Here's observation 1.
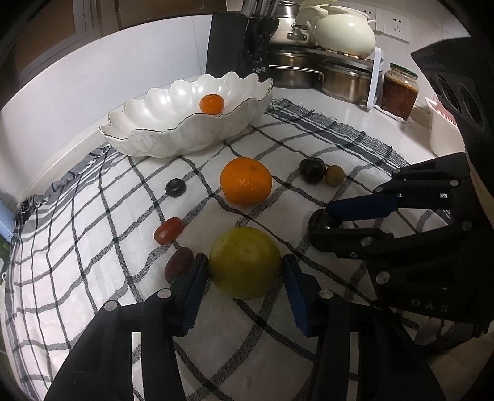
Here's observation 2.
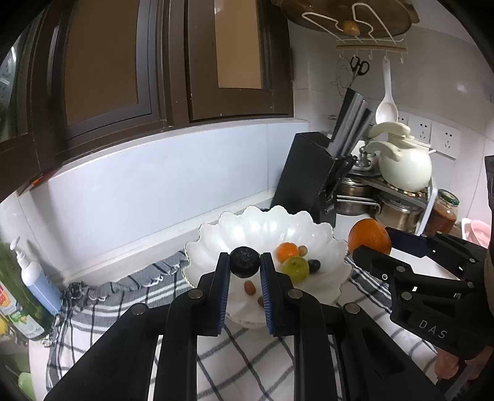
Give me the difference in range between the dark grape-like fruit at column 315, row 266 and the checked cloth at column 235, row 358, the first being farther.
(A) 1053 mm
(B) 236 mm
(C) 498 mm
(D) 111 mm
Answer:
(D) 111 mm
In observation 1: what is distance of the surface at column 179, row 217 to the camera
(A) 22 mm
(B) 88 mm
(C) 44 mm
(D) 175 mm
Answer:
(D) 175 mm
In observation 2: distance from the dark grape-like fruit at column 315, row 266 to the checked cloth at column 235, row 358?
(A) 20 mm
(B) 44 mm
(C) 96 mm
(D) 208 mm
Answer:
(D) 208 mm
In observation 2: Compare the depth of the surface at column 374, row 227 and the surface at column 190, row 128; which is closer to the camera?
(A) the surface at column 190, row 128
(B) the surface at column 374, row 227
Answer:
(B) the surface at column 374, row 227
